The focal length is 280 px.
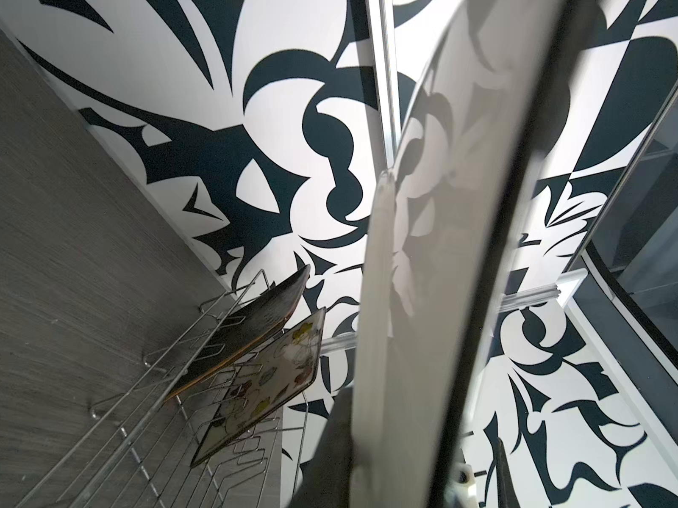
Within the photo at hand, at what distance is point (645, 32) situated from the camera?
0.38m

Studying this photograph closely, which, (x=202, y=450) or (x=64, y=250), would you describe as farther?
(x=202, y=450)

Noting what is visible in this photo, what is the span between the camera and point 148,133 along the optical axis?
452 millimetres

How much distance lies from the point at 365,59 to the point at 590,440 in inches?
37.90

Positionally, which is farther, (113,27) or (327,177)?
(327,177)

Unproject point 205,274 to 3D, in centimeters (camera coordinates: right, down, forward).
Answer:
(-25.7, 3.7, 59.6)

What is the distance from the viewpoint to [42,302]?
1.043 ft

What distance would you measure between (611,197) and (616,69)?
335 millimetres

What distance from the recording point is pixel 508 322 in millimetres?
888

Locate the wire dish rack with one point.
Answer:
[160,393]

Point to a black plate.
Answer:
(254,324)

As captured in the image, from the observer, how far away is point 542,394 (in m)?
0.75

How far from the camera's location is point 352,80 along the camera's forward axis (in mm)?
420

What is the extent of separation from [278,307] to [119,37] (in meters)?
0.37

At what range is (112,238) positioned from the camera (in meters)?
0.41

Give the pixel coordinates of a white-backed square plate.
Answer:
[429, 263]

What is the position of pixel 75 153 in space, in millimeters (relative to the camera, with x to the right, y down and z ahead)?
(-314, -115, 379)

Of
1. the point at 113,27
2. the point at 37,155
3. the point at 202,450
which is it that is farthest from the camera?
the point at 202,450

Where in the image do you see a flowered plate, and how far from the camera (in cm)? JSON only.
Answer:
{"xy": [270, 377], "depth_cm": 49.9}

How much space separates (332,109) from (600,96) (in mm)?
477

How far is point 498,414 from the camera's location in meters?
0.75
